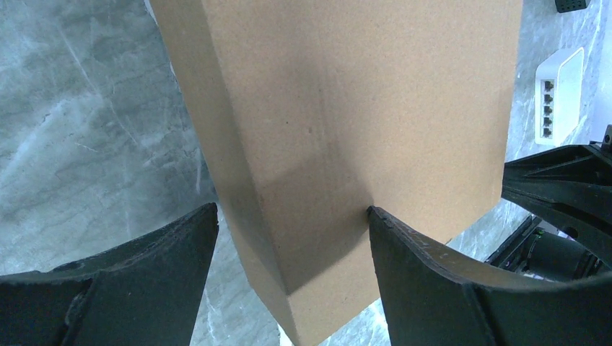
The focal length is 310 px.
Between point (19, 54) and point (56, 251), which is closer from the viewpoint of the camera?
point (19, 54)

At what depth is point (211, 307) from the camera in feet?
0.614

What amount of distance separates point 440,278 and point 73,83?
0.500 feet

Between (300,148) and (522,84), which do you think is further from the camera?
(522,84)

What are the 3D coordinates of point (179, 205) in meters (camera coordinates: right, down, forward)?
(-0.066, 0.016, 0.164)

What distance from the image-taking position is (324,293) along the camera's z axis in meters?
0.147

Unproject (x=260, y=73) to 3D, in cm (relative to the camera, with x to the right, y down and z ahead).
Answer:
(-1.5, -3.4, 10.4)

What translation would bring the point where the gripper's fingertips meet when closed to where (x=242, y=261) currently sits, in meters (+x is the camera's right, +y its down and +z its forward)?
(-0.031, 0.034, 0.034)

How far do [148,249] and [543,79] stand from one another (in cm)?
43.5

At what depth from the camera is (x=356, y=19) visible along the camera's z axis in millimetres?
119

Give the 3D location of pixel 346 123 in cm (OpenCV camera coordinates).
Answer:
(1.7, -2.1, 12.6)

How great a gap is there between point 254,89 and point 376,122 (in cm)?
5.8

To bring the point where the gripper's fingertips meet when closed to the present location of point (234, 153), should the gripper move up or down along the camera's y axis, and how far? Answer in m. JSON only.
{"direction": "up", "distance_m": 0.025}

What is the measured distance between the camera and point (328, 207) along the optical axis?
0.133m

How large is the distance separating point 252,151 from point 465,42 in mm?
125

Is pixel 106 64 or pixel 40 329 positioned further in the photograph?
pixel 106 64

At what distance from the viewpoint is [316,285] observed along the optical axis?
0.143m

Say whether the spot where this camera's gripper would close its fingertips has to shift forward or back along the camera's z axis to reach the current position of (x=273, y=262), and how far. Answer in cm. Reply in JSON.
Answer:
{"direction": "back", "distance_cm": 1.9}

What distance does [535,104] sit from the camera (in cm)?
37.3

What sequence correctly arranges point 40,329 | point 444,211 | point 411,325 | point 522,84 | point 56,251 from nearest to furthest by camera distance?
point 40,329 → point 411,325 → point 56,251 → point 444,211 → point 522,84

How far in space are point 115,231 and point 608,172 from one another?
305mm

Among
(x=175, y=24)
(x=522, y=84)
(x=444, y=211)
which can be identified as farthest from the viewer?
(x=522, y=84)

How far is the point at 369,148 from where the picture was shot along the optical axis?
0.137 meters

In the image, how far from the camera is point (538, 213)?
229 millimetres

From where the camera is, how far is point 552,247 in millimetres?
411

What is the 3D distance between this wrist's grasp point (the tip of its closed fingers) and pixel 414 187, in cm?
6.6
